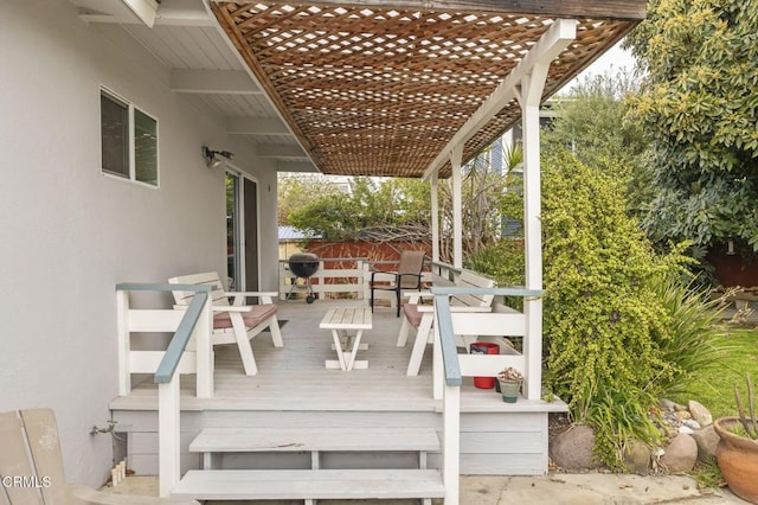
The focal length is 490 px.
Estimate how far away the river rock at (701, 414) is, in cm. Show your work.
Opposite edges: (688, 401), (710, 424)
True span ≈ 23.6 cm
Span in pixels = √((710 − 688)² + (424 − 401)²) = 32 px
Depth = focal length × true span ÷ span in pixels = 490 × 23.6 ÷ 32 = 361.4 cm
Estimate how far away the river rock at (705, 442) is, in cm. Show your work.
Opposite edges: (702, 426), (712, 464)
True span ≈ 25.2 cm
Span in pixels = √((712 − 702)² + (464 − 426)²) = 39 px
Depth = focal length × true span ÷ span in pixels = 490 × 25.2 ÷ 39 = 316.6 cm
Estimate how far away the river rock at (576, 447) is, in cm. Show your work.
Opposite edges: (549, 447), (595, 447)
True span ≈ 29.7 cm
Span in pixels = 595 − 549 = 46 px
Depth = focal length × true span ÷ span in pixels = 490 × 29.7 ÷ 46 = 316.4 cm
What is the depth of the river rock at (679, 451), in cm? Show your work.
Opposite edges: (679, 433), (679, 473)
True span ≈ 25.3 cm
Span in pixels = 473 − 433 = 40 px
Depth = focal length × true span ÷ span in pixels = 490 × 25.3 ÷ 40 = 309.9 cm
